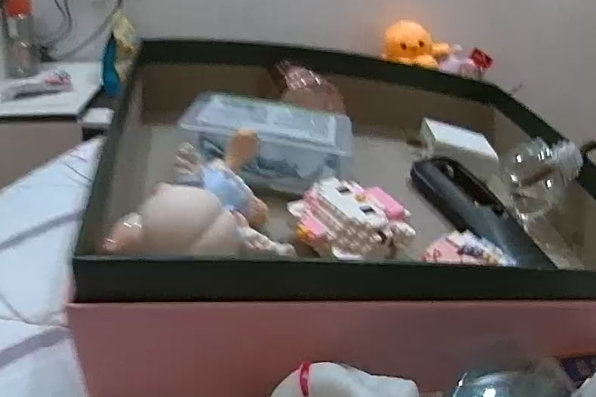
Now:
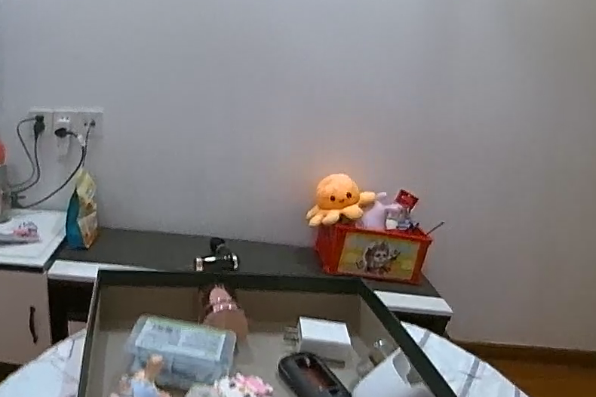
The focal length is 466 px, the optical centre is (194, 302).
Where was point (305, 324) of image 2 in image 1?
[432, 125]
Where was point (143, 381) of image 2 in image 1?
[221, 171]
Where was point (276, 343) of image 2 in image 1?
[396, 150]
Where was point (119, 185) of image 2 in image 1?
[161, 30]
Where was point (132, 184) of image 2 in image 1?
[176, 28]
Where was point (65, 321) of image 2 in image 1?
hidden
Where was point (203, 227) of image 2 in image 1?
hidden
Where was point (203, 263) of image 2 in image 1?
hidden
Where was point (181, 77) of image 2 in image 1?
out of view
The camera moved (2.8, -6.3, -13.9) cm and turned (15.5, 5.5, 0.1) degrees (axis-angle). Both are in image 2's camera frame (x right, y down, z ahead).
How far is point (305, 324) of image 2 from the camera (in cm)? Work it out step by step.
Same point in image 1: (432, 125)
Lens distortion: too large to triangulate
Estimated depth ≈ 44.7 cm
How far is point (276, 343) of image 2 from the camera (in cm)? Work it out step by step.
Same point in image 1: (396, 150)
Lens distortion: too large to triangulate
Estimated depth ≈ 45.4 cm
